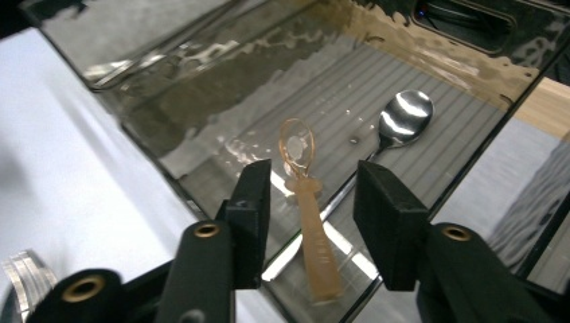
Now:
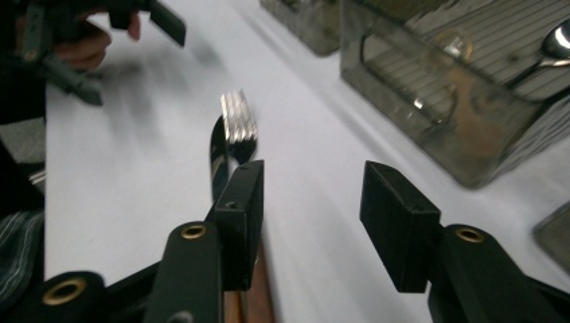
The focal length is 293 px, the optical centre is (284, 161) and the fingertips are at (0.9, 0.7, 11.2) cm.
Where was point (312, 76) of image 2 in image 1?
[143, 187]
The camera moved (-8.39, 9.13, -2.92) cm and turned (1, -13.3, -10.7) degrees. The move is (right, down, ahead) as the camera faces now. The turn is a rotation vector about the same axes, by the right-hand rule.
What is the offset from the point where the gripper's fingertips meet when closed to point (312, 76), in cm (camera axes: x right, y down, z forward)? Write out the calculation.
In image 1: (143, 187)
Lens distortion: small
Corrected for the turn = (143, 187) rotated by (-1, 13.3, 10.7) degrees = (217, 171)
Disparity in x = 217 - 312 = -95 px
Pixels from centre = 217 - 284 = -67 px
Depth = (focal length · move right - pixels from centre · move ahead) / disparity = (293 · (-8.39) - (-67) · (-2.92)) / (-95) = (-2458.27 - 195.64) / (-95) = -2653.91 / (-95) = 27.9 cm
Right of the camera = (x - centre x) · depth / focal length = (312 - 284) · 27.9 / 293 = 2.7 cm
Down from the camera = (y - centre y) · depth / focal length = (76 - 161) · 27.9 / 293 = -8.1 cm
From the fingertips = (right, down, depth) - fingertips = (2.7, -8.1, 27.9) - (0.9, 0.7, 11.2) = (1.8, -8.8, 16.7) cm
Would closing now pinch that exact spot? no
